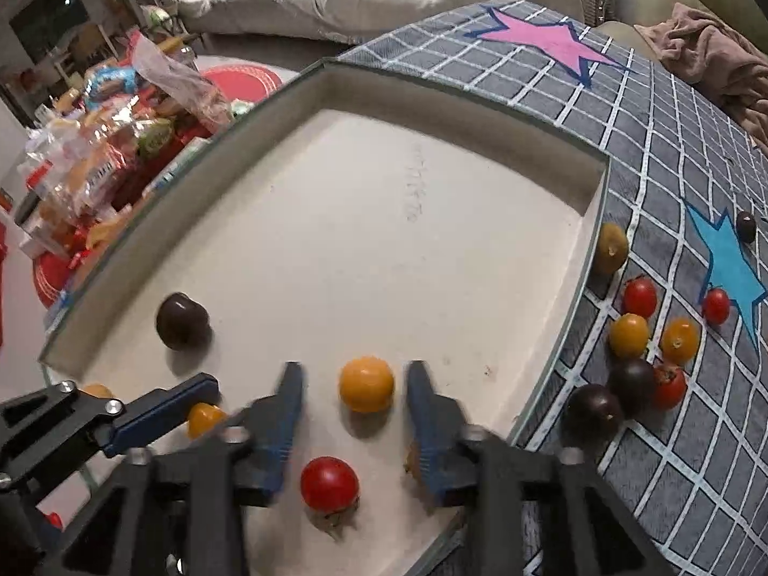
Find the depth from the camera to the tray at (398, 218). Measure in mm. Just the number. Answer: 168
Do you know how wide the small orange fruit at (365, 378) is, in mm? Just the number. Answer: 20
